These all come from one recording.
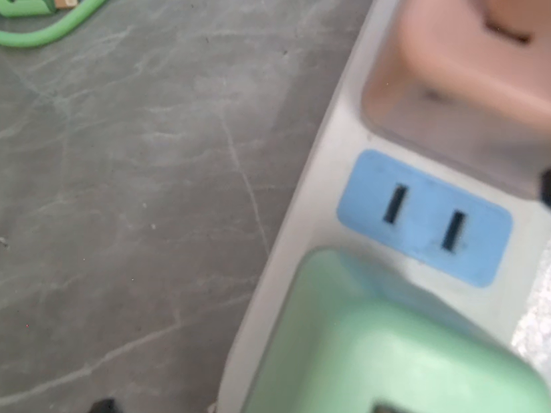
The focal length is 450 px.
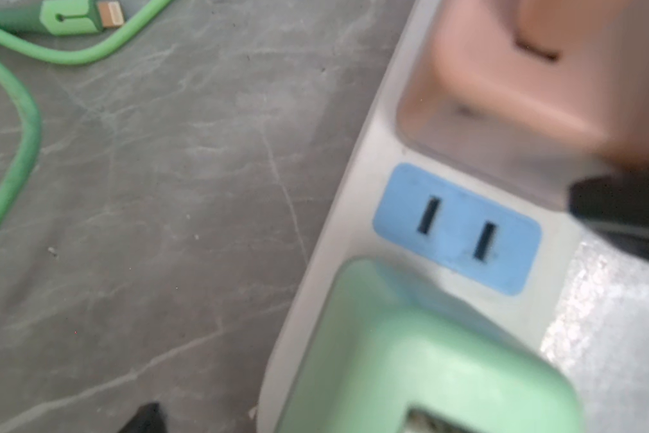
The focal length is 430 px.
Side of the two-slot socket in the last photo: right.
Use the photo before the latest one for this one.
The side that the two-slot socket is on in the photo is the right.
